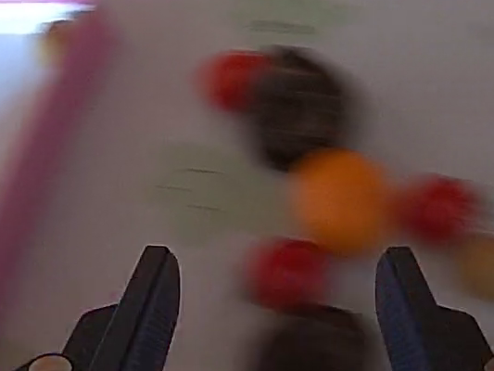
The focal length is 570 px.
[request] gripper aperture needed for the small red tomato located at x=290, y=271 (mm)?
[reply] Looks like 27 mm.
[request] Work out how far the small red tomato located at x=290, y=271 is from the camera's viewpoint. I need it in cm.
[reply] It's about 19.2 cm away.
